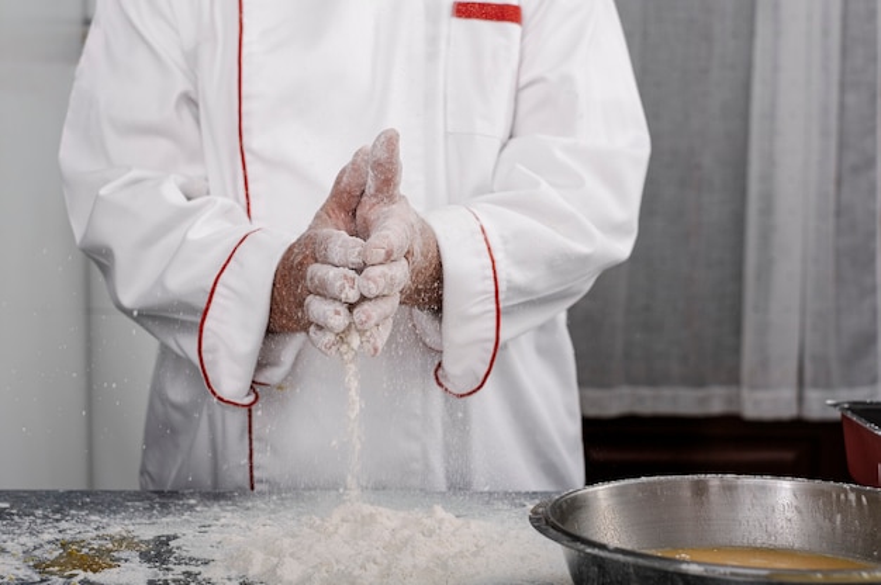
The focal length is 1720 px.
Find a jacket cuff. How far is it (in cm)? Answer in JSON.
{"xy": [467, 300], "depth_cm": 145.1}
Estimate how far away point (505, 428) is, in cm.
157.7
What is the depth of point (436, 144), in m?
1.559
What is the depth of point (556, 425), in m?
1.614
